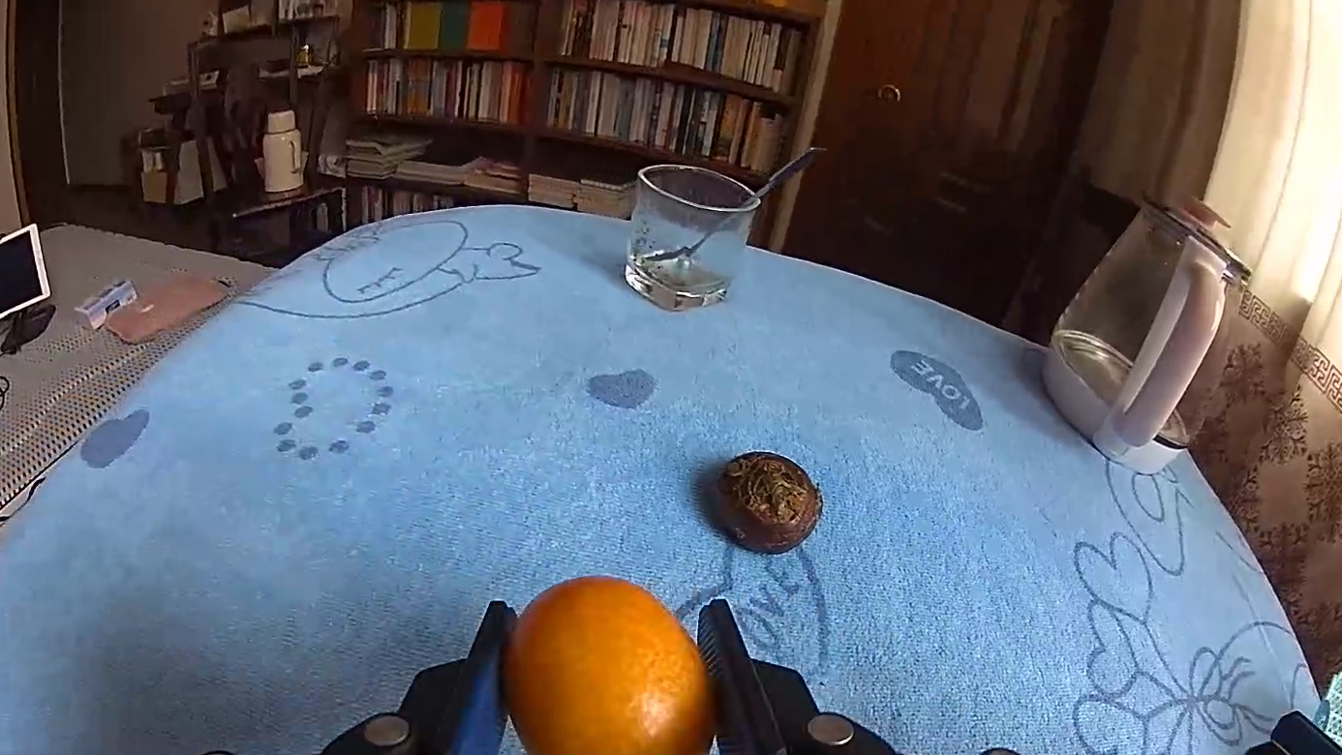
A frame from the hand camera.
**Suppose a cable pulls the dark brown round fruit at x=770, y=501 and the orange at x=610, y=693 toward the lens at the same speed. Does the dark brown round fruit at x=770, y=501 arrive first?**
no

**If pixel size alone were used to judge real size, would that method underestimate or overestimate the orange at x=610, y=693 relative to the dark brown round fruit at x=770, y=501?**
overestimate

